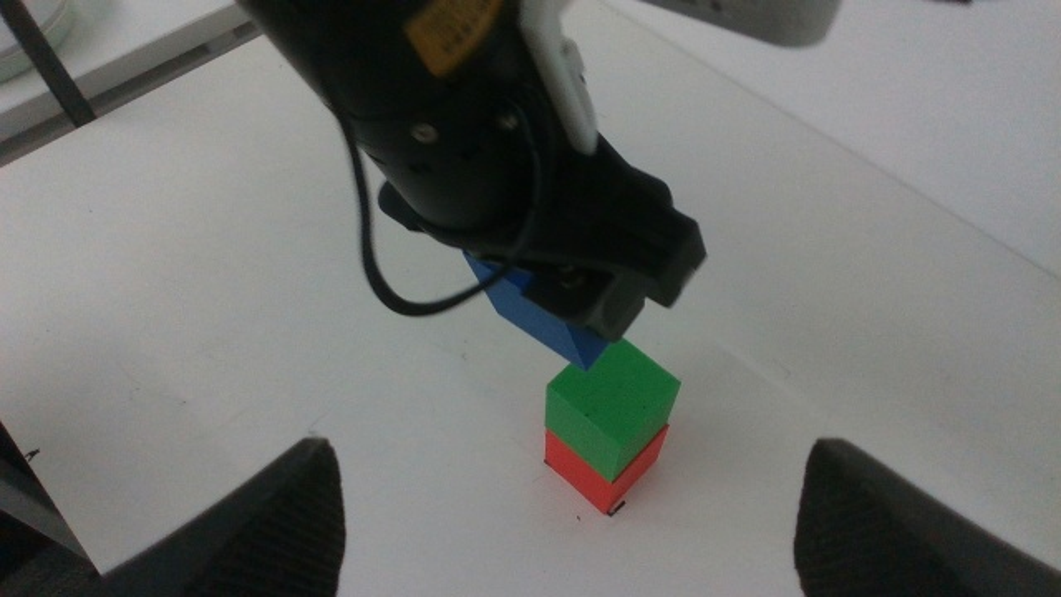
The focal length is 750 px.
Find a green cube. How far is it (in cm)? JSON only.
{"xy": [609, 403], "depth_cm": 37.4}
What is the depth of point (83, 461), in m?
0.465
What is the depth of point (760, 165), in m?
0.611
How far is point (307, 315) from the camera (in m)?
0.522
